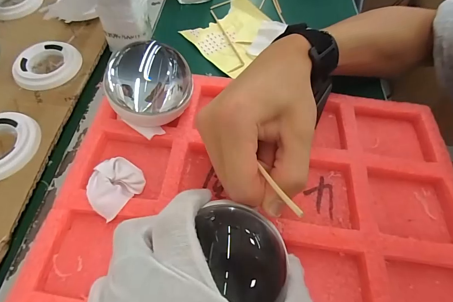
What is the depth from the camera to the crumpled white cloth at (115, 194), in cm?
22.6
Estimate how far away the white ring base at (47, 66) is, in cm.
32.1
